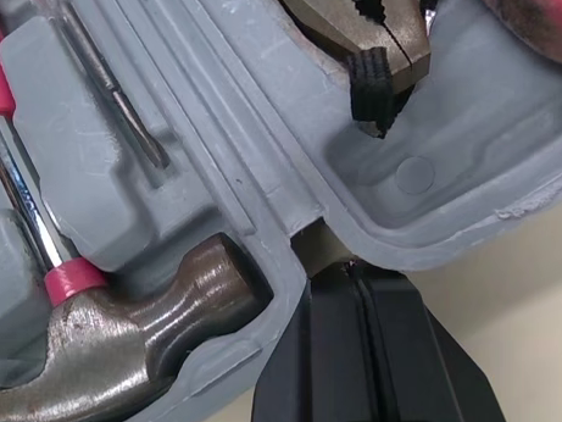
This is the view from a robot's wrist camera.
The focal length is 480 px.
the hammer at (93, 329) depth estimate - 10.0 centimetres
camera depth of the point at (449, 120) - 9.8 centimetres
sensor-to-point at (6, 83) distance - 12.4 centimetres
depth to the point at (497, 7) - 9.8 centimetres
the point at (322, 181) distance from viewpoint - 9.6 centimetres
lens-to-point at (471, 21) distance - 10.1 centimetres
